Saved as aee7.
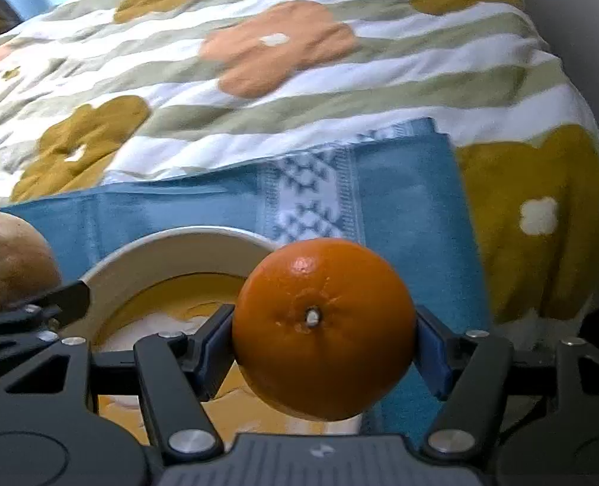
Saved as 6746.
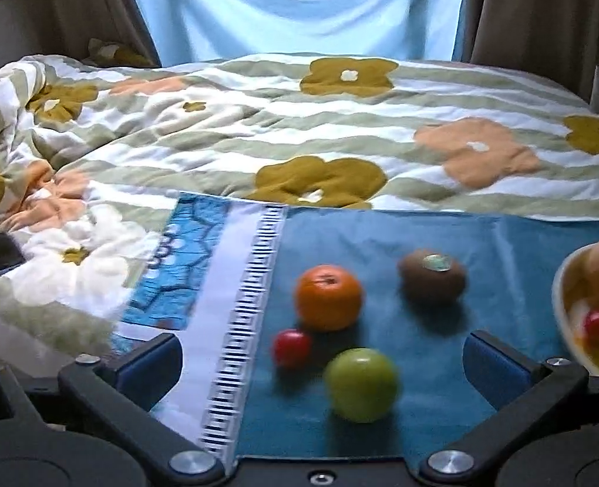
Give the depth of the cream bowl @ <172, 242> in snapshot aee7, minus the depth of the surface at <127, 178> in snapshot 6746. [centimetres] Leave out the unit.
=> -64.9
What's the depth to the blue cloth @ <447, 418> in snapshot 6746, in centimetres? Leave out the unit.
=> 30.1
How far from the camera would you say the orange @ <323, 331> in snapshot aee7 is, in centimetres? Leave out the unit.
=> 11.2
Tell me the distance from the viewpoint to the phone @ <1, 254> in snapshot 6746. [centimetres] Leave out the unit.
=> 74.0
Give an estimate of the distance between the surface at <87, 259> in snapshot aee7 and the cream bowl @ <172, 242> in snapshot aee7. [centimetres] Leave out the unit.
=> 9.8
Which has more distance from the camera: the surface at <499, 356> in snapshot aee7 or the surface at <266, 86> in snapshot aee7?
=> surface at <266, 86> in snapshot aee7
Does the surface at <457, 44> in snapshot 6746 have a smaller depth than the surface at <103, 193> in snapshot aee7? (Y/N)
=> N
